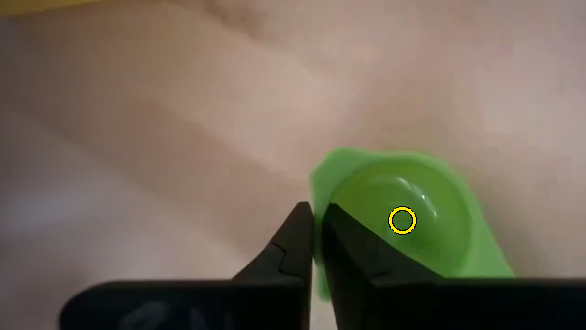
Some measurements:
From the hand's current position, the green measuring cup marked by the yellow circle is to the right.
